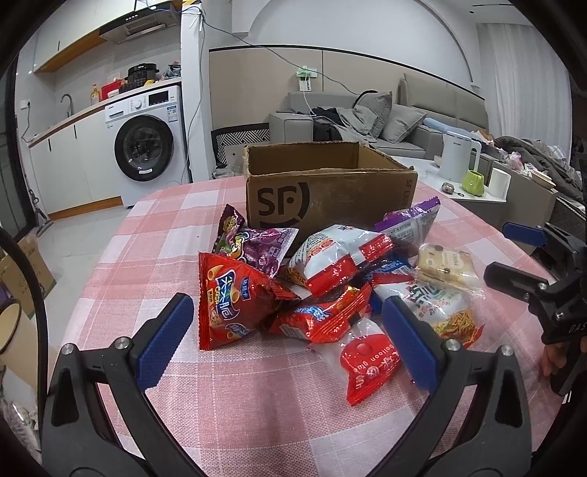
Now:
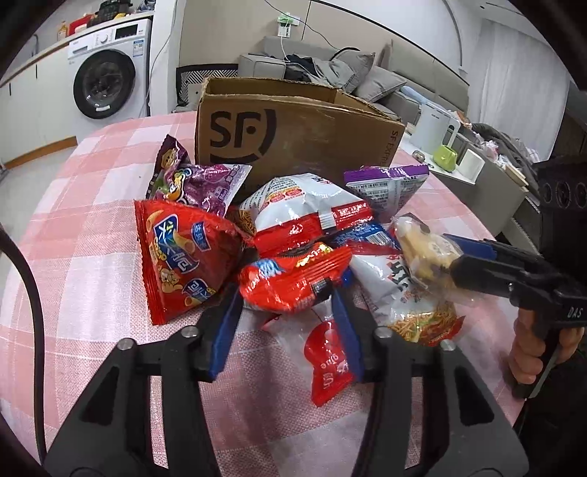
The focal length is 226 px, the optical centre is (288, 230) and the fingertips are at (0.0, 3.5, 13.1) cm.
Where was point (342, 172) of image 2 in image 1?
[372, 224]
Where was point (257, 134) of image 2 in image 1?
[295, 202]
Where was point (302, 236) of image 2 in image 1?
[342, 274]
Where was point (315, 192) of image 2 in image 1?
[343, 239]
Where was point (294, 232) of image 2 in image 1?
[335, 272]
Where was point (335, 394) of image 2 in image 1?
[367, 395]
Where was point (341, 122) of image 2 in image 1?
[361, 183]
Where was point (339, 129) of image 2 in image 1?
[360, 189]
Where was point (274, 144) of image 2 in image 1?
[310, 209]
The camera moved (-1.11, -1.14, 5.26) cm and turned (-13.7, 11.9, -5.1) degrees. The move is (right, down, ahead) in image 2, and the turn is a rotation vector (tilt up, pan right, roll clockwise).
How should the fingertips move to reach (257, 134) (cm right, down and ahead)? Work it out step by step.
Same point in image 1: (295, 202)
Lens distortion: small
Corrected for the turn = (295, 202) rotated by (13.7, -11.9, 5.1) degrees = (252, 142)
Shift in y = 142 - 134 = 8 px, too small to triangulate
Depth by eye ≈ 19.0 cm
Right of the camera ≈ -2.8 cm
Down from the camera ≈ -8.7 cm
From the fingertips = (right, down, depth) - fingertips = (-2.8, -8.7, 19.0) - (0.0, 3.5, 13.1) = (-2.8, -12.2, 5.9) cm
If I closed now, would that point be between the fingertips? no
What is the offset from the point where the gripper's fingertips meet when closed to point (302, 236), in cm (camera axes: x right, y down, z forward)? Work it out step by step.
Same point in image 1: (342, 274)
Lens distortion: too large to triangulate
Depth by eye ≈ 15.4 cm
Right of the camera = (x - centre x) * depth / focal length = (302 - 288) * 15.4 / 226 = 1.0 cm
Down from the camera = (y - centre y) * depth / focal length = (236 - 230) * 15.4 / 226 = 0.4 cm
From the fingertips = (right, down, depth) - fingertips = (1.0, 0.4, 15.4) - (0.0, 3.5, 13.1) = (1.0, -3.1, 2.3) cm
If I closed now, would that point be between the fingertips? no
